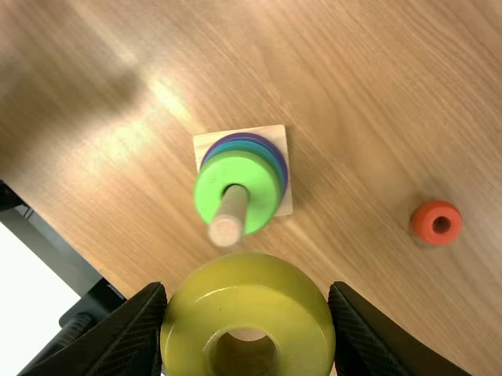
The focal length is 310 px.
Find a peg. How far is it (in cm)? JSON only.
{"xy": [229, 215], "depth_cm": 11.8}
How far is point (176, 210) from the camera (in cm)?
30.6
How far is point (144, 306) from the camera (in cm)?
7.8
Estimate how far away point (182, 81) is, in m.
0.284
